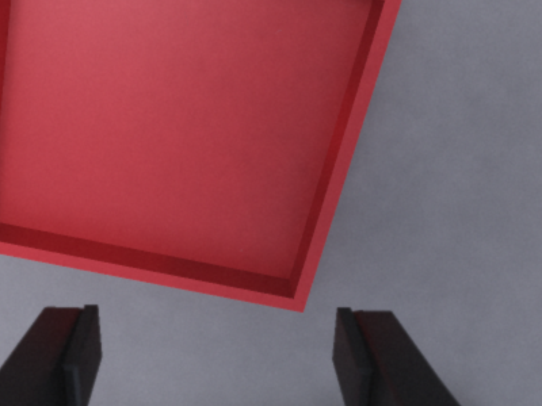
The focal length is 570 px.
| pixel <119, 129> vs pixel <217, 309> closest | pixel <119, 129> |
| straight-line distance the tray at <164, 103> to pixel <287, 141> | 1.7 inches |
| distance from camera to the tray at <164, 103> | 7.3 inches |
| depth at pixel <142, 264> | 7.8 inches |
